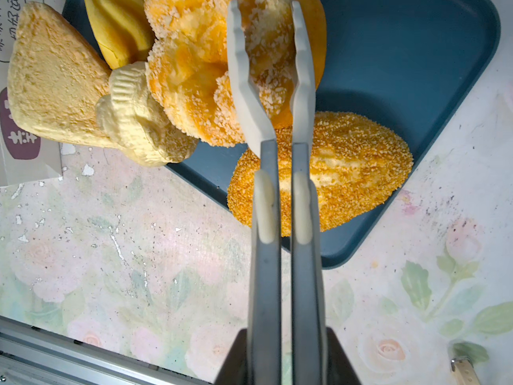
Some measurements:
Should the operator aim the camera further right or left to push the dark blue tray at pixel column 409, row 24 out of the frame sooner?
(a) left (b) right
a
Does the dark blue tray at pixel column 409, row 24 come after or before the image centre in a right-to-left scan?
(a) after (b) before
b
